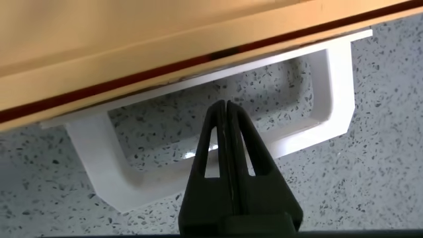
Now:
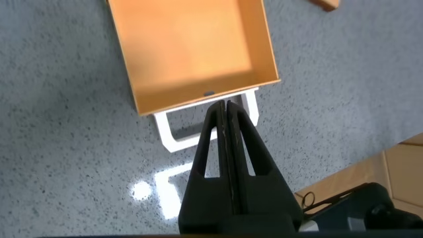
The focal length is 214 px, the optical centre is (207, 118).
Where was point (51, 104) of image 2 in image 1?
out of view
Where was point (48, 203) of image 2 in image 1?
out of view
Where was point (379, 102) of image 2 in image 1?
out of view
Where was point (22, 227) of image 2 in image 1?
out of view
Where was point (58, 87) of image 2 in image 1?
out of view
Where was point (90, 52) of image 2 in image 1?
[30, 200]
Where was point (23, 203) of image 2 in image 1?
out of view
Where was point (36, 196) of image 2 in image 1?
out of view
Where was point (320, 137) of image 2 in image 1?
out of view
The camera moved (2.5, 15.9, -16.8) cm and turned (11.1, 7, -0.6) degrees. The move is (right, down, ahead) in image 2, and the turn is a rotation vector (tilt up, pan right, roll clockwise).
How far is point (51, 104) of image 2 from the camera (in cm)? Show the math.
Same point in image 1: out of view, so can't triangulate
Depth by eye: about 26.0 cm
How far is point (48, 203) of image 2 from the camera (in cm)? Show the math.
Same point in image 1: out of view, so can't triangulate
Depth by eye: about 25.9 cm
